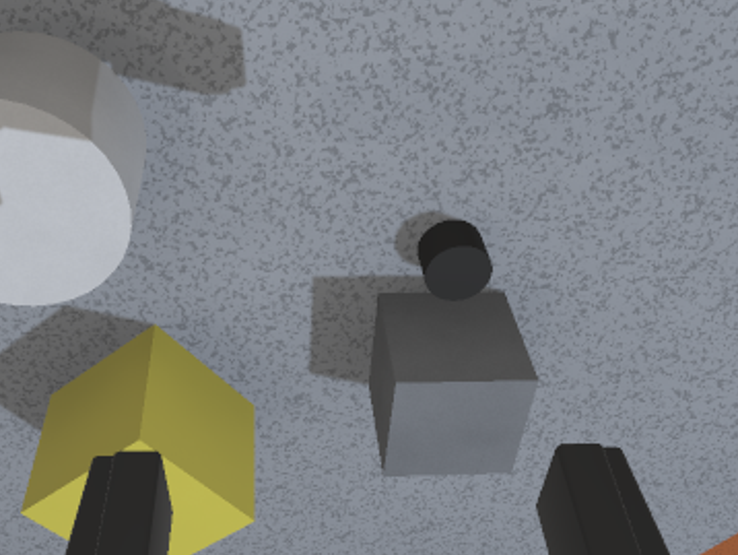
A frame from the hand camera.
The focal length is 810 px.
Input: What lateral offset separates the cube seen at (159, 415) from the gripper's fingertips?
Output: Left: 4.8 cm.
Input: How far does the hand have to reach forward to get level with the cylinder?
Output: ~7.5 cm.
Input: How far forward until the jaws are level with the cube seen at (448, 384)?
Output: ~7.1 cm.
Input: How big is the sideways gap from the hand to the cylinder, and which way?
Output: Left: 6.9 cm.
